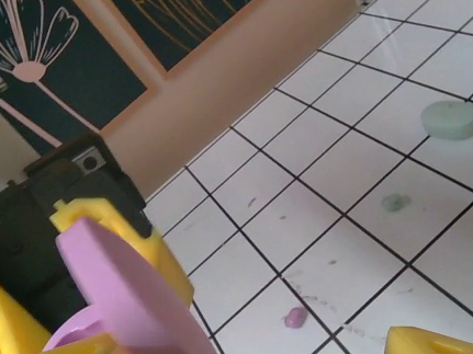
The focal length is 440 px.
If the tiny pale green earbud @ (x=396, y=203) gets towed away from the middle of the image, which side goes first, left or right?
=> right
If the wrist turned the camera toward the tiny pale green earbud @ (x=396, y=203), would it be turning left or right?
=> right
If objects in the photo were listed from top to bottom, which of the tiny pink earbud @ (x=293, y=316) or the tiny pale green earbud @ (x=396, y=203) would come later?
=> the tiny pink earbud
